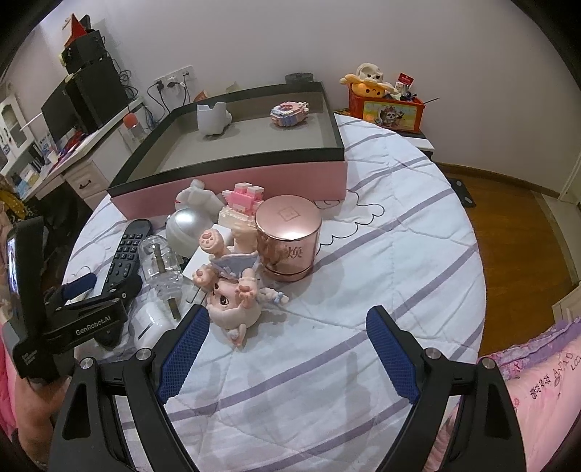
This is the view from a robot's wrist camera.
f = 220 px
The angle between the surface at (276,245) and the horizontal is 76 deg.
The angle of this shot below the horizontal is 53 deg.
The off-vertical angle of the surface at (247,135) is 89 deg.
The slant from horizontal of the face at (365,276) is 0 deg.
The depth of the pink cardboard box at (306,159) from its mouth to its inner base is 54mm.
